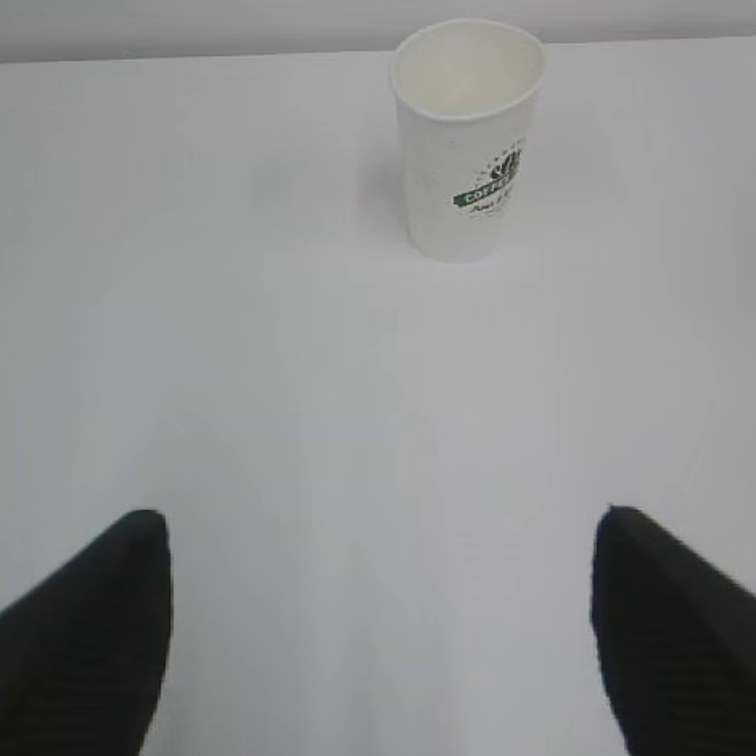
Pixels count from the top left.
Prompt: depth of the paper cup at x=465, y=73
Response: around 45.9 centimeters

Prompt: Tell me whether the paper cup sits left of the fingers. Write 1 for yes and 0 for no.
Response: 0

Prompt: What's the gripper-frame vertical offset between the gripper's line and the paper cup?
Response: up: 6.3 centimeters

